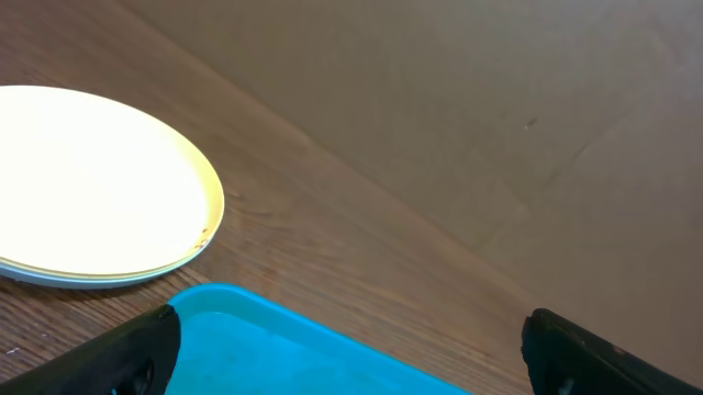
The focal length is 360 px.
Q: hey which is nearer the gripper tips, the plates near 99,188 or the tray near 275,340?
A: tray
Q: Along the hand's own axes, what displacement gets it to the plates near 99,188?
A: 0.197 m to the left; 0.041 m down; 0.179 m forward
